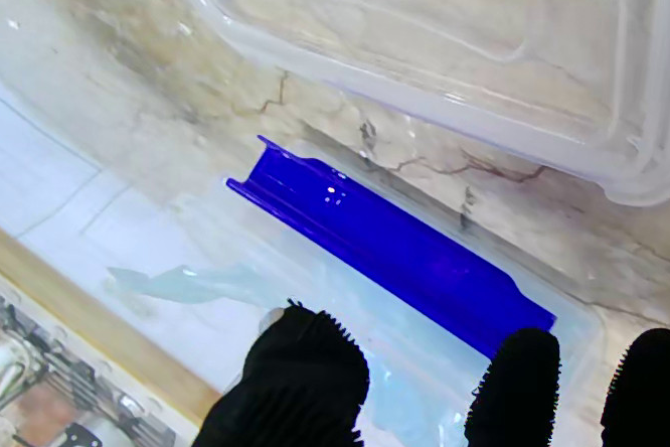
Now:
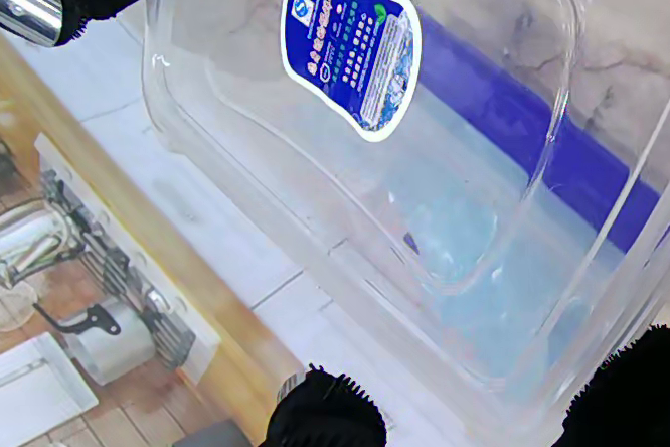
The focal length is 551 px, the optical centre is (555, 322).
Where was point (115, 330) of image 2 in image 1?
[96, 445]
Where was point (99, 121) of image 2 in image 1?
[33, 233]
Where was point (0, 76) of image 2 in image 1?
out of view
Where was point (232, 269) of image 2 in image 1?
[197, 357]
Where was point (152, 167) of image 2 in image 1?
[96, 269]
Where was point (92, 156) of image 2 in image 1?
[35, 272]
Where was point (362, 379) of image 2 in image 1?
hidden
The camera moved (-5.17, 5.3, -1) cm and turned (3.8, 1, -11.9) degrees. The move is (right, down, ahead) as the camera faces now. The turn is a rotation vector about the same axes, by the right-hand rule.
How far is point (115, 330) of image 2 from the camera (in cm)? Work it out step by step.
Match in image 1: (96, 445)
Lens distortion: small
With the camera's turn undone = (96, 445) rotated by (-3.8, -1, 11.9) degrees = (54, 384)
Disparity in x = 54 - 115 = -61 px
Pixels from centre = 54 - 555 = -501 px
Depth = (focal length * move right - pixels from centre * move ahead) / disparity = (551 * (-5.17) - (-501) * (-1)) / (-61) = (-2848.67 - 501) / (-61) = -3349.67 / (-61) = 54.9 cm
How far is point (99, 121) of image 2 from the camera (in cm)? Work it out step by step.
Match in image 1: (33, 233)
Lens distortion: too large to triangulate
Depth ~ 65.8 cm
